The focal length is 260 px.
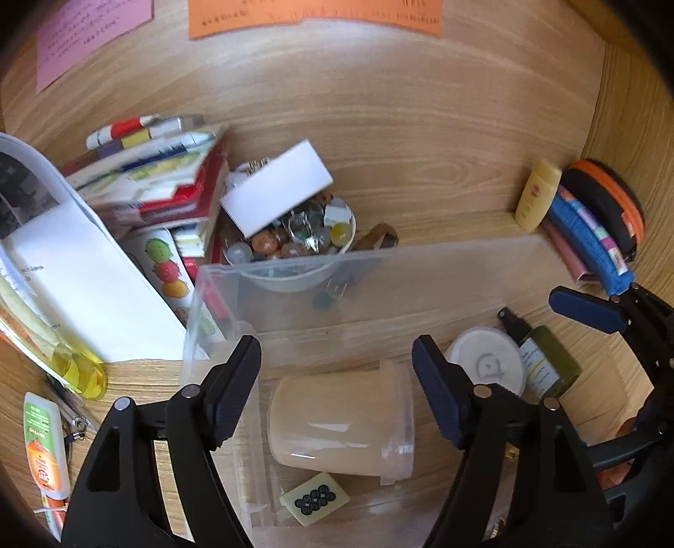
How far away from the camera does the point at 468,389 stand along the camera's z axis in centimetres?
7.5

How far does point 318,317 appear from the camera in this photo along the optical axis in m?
0.193

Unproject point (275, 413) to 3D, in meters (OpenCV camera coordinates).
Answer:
(-0.030, 0.066, 0.107)

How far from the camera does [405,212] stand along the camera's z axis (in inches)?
11.26

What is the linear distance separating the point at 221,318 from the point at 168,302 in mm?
42

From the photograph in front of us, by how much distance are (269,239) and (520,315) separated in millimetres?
236

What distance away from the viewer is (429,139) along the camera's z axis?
8.87 inches

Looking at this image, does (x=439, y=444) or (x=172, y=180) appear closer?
(x=172, y=180)

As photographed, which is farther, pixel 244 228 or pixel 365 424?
pixel 244 228

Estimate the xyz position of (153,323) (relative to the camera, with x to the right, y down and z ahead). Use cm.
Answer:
(-12.4, 3.3, 14.0)

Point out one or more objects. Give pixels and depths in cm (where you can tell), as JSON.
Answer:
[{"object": "beige jar", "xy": [341, 426], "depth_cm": 9.8}, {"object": "mahjong tile", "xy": [314, 500]}, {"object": "white box", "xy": [276, 194], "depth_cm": 16.0}, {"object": "clear plastic bin", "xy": [421, 270]}, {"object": "dark green spray bottle", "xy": [544, 363], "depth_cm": 13.1}, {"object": "white-lidded round tub", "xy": [485, 367], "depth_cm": 14.3}]

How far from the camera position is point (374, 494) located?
11.9cm

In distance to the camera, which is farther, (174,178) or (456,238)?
(456,238)

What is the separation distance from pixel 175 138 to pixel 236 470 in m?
0.208

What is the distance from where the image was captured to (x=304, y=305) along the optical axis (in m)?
0.178

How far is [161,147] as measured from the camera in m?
0.110

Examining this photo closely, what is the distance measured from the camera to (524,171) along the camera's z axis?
0.892ft

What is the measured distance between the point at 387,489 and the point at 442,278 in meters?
0.154
